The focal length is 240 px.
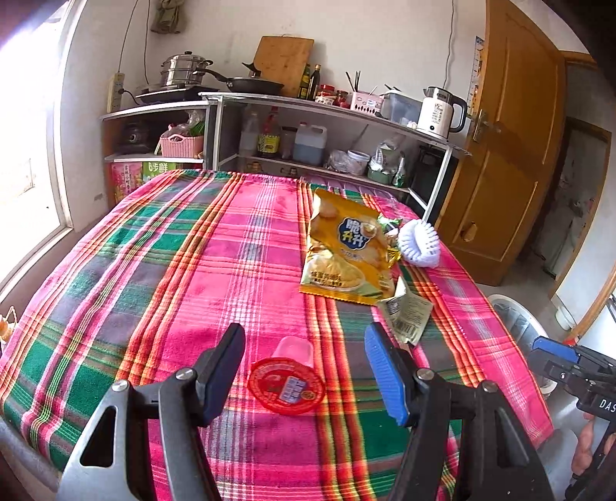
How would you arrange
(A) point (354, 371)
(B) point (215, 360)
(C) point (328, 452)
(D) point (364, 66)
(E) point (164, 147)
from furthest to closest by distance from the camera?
(D) point (364, 66)
(E) point (164, 147)
(A) point (354, 371)
(C) point (328, 452)
(B) point (215, 360)

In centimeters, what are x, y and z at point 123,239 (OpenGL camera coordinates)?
(-23.0, 3.2, -23.4)

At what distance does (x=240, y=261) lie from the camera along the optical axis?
0.247 meters

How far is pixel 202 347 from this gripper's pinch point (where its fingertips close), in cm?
8.4

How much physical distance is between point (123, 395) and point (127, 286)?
0.561 ft

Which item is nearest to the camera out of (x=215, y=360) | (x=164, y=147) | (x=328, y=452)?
(x=215, y=360)

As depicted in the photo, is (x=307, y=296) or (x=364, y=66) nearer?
(x=307, y=296)

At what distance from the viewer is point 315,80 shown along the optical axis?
98.6cm

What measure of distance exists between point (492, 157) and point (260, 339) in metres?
1.323

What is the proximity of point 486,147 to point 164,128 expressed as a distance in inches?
63.90

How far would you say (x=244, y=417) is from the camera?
122 millimetres

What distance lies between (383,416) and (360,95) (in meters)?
1.158

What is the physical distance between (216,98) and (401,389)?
3.501 feet

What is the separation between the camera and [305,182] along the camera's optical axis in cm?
49.1

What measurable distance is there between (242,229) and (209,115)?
31.47 inches

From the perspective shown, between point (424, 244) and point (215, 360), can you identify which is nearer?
point (215, 360)

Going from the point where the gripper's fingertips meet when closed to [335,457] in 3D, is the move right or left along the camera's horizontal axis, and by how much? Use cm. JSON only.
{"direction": "right", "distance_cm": 1.9}

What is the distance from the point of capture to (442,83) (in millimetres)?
920

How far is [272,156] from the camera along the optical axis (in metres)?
1.175

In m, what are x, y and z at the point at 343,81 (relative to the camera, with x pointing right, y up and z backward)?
(0.219, 1.017, -1.011)

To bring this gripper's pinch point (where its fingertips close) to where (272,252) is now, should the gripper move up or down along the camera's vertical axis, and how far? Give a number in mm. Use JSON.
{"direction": "up", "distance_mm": 50}

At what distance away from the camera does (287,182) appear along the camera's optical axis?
0.481 meters

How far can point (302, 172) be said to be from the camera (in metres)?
1.231

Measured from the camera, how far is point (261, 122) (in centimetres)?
105.8

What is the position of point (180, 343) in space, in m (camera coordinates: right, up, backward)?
(-0.092, -0.059, -0.153)

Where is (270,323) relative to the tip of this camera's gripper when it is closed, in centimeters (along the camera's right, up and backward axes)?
(-2.8, -1.3, -5.8)

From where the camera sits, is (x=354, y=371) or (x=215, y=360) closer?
(x=215, y=360)
